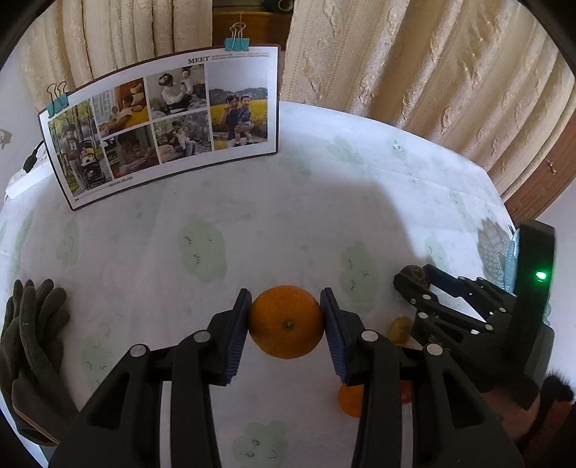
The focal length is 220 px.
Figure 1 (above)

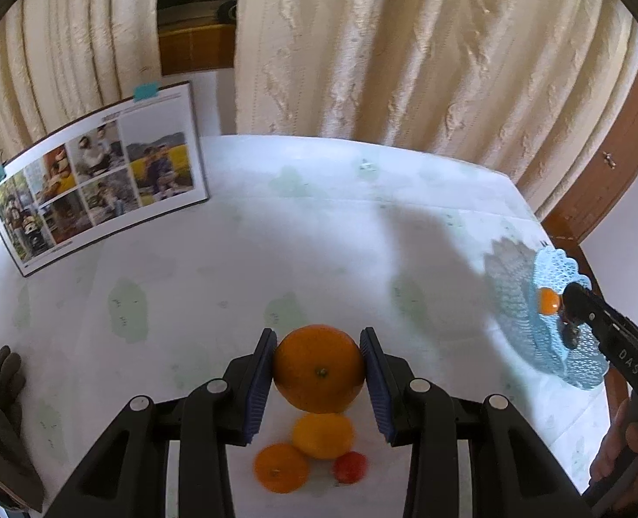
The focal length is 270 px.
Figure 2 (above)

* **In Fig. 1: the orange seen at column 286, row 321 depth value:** 9.9 centimetres
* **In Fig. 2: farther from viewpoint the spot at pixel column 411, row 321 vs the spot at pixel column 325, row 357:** The spot at pixel column 411, row 321
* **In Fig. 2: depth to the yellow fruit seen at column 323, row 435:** 15.4 centimetres
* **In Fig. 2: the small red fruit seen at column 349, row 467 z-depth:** 14.8 centimetres
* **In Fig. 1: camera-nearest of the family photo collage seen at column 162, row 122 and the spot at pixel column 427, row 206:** The family photo collage seen at column 162, row 122
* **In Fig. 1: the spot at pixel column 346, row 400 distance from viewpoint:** 13.0 centimetres
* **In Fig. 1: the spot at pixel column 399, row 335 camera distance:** 16.5 centimetres
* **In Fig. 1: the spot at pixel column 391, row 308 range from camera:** 19.5 centimetres
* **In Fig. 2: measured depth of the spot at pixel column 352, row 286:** 25.9 centimetres
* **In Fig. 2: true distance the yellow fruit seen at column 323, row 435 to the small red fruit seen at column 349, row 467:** 3.6 centimetres
